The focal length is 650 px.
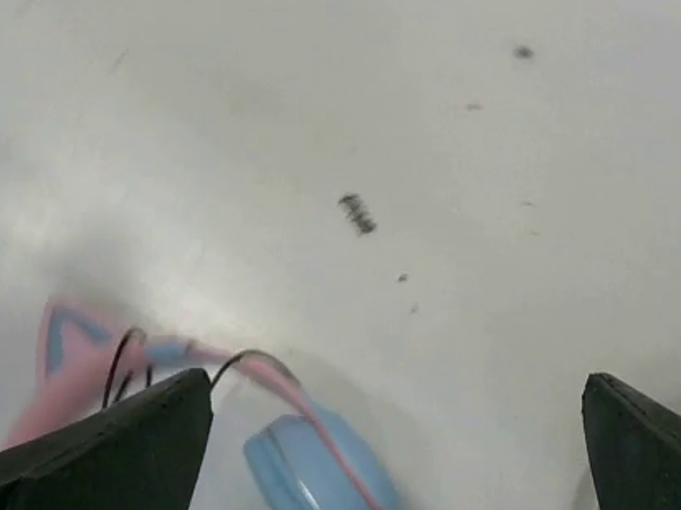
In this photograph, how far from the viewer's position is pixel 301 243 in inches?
15.88

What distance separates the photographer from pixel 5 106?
1.355ft

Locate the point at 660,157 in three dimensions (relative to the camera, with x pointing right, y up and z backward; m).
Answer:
(0.224, 0.069, -0.436)

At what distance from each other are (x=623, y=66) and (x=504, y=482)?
30.3cm

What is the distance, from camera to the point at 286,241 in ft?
1.322

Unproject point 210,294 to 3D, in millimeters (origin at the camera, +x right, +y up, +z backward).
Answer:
(-75, -24, -392)

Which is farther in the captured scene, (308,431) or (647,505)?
(308,431)

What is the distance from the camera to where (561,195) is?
424 millimetres

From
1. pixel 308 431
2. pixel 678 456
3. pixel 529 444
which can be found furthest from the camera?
pixel 529 444

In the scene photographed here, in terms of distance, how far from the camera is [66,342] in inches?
14.24

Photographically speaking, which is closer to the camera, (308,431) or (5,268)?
(308,431)

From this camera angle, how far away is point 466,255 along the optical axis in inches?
16.08

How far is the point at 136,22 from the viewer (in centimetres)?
43.4

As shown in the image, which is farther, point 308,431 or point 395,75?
point 395,75

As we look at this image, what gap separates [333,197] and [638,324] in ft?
0.705

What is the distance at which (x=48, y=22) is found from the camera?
429 millimetres

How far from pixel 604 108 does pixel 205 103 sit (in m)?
0.268

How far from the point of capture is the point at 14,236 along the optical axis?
393mm

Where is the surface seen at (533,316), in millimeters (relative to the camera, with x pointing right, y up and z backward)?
(122, -39, -400)

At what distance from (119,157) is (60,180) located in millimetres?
36

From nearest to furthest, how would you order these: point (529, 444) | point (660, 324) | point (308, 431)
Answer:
point (308, 431)
point (529, 444)
point (660, 324)

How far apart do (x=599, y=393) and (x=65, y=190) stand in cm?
35.2

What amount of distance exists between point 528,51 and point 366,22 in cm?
11.4
